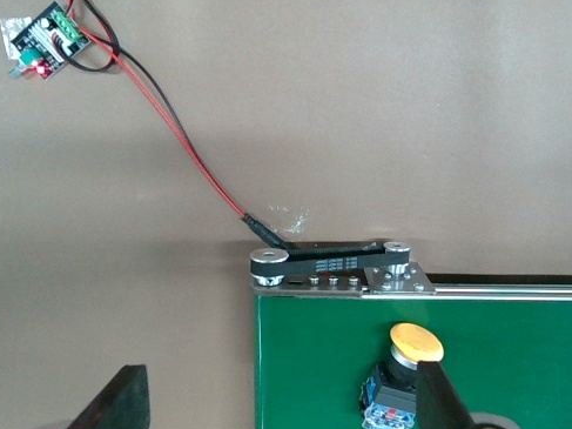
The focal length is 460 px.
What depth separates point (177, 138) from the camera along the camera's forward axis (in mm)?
373

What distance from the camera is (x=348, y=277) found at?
1.148 feet

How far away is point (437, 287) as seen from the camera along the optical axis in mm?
338

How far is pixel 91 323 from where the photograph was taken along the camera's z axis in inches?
16.49

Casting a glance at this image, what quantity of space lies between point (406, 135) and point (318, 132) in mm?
72

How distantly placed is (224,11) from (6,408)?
410 mm

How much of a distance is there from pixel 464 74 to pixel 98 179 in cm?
31.0

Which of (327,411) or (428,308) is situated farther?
(327,411)

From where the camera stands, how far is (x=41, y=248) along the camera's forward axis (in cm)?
40.2

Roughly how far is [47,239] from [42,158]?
70 mm

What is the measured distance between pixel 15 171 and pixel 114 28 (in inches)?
5.66

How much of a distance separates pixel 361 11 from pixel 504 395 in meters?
0.32

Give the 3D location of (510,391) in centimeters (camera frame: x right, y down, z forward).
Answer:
(17.4, 13.8, 34.4)

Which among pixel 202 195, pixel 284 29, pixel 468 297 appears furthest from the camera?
pixel 202 195

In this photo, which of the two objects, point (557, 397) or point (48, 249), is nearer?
point (557, 397)

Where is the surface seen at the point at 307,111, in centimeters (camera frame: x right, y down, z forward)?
(1.7, -8.3, 36.4)

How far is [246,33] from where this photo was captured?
1.149 feet

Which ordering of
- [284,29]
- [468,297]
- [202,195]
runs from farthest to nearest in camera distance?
[202,195], [284,29], [468,297]

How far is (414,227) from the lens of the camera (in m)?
0.39

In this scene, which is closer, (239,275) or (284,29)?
(284,29)

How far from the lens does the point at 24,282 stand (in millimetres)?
411

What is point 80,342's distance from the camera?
424 millimetres

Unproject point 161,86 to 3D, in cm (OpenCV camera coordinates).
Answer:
(-9.8, -10.1, 36.3)
